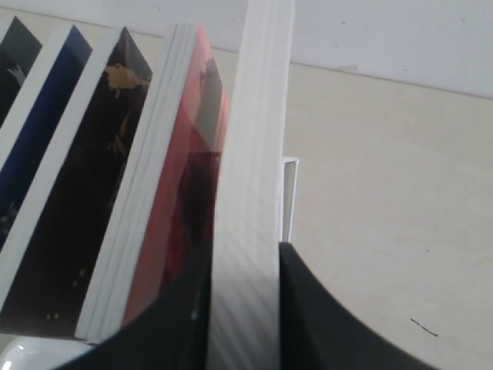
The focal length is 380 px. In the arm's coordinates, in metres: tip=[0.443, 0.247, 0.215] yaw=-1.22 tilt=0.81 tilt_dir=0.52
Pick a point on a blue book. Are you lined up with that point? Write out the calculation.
Blue book: at (38, 107)
Where the gripper would land if lowered straight down: (243, 270)
Error right in the image ≈ -0.101 m
Error up in the image ≈ 0.079 m
Image right, in the arm's axes = (cos(yaw), sin(yaw)) = (cos(-1.22), sin(-1.22)) = (0.344, -0.939)
Image up, in the arm's axes = (-sin(yaw), cos(yaw)) = (0.939, 0.344)
Move = error right * image right + error up * image up = -0.101 * (0.344, -0.939) + 0.079 * (0.939, 0.344) = (0.039, 0.122) m
Target = tip + move = (0.443, 0.247) + (0.039, 0.122) = (0.482, 0.369) m
Distance to move = sqrt(0.039^2 + 0.122^2) = 0.128 m
Lined up (within 0.02 m)? 0.128 >= 0.02, so no
